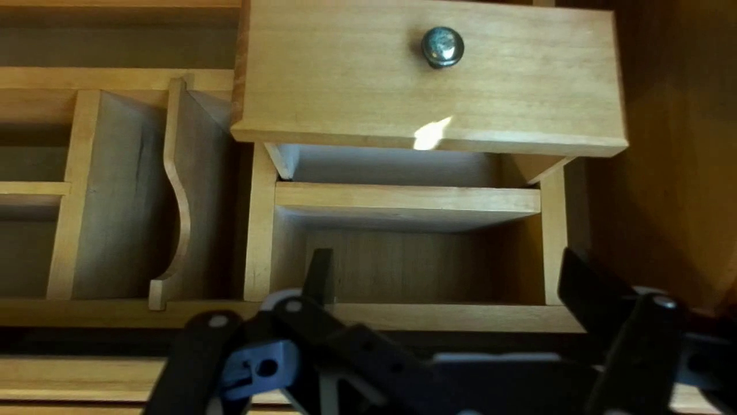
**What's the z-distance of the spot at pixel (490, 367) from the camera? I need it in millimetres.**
approximately 93 millimetres

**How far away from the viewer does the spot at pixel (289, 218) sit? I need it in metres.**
approximately 0.364 metres

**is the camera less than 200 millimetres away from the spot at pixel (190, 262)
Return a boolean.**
false

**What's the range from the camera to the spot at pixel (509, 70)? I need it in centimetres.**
approximately 22.7 centimetres

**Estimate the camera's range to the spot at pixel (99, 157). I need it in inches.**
approximately 12.9 inches

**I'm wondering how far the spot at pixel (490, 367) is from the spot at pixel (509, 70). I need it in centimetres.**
approximately 17.9 centimetres

